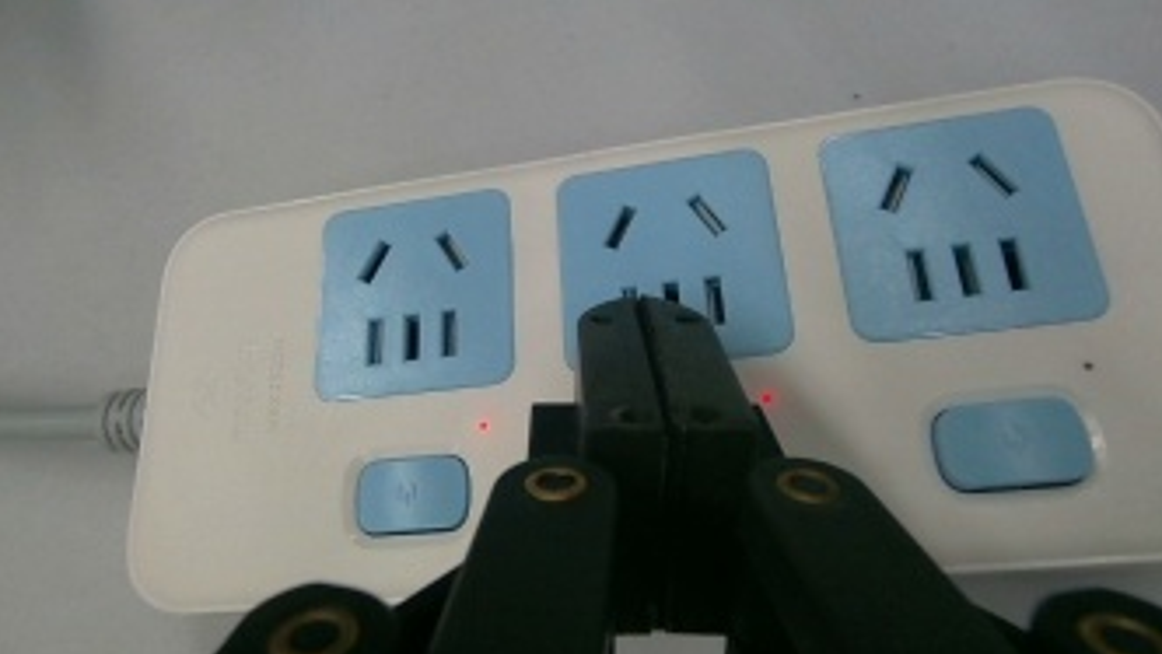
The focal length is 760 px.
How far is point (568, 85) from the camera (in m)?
0.17
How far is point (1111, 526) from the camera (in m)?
0.09
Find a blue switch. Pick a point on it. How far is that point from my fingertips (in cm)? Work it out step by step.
Where the fingertips would meet: at (619, 348), depth ≈ 11.2 cm
Blue switch: at (1009, 445), depth ≈ 9.9 cm
Forward = object depth − fingertip depth = 9.9 − 11.2 = -1.3 cm
Right of the fingertips ≈ 5.0 cm
Down from the fingertips ≈ 1.2 cm
Straight-line distance = √(forward² + right² + down²) = √((-1.3)² + 5.0² + 1.2²) = 5.3 cm
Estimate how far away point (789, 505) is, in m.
0.07
